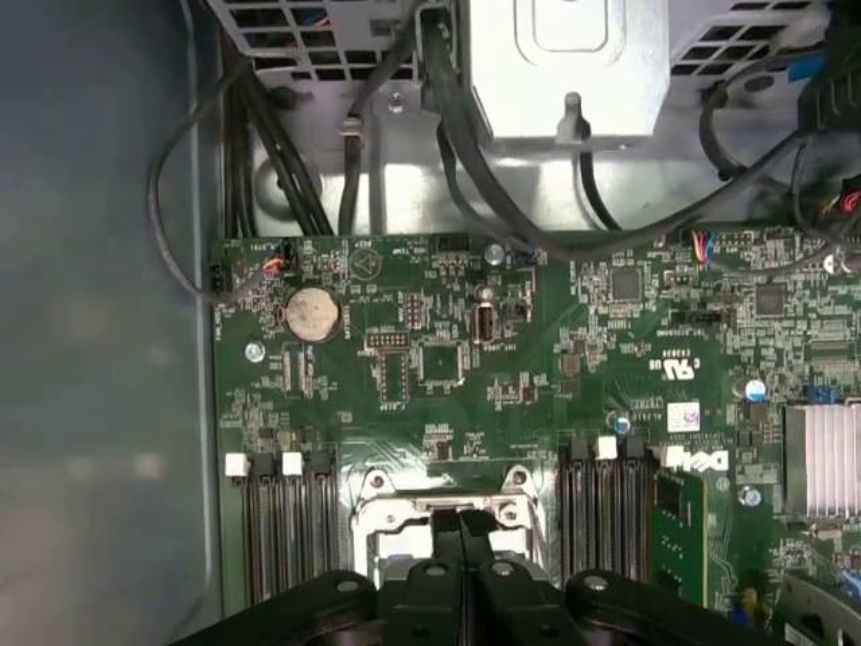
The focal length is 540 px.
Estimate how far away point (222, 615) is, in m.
0.210
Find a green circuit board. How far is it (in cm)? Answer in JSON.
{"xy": [435, 360], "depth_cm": 20.9}
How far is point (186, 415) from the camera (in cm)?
18.9
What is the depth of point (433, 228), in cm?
22.2
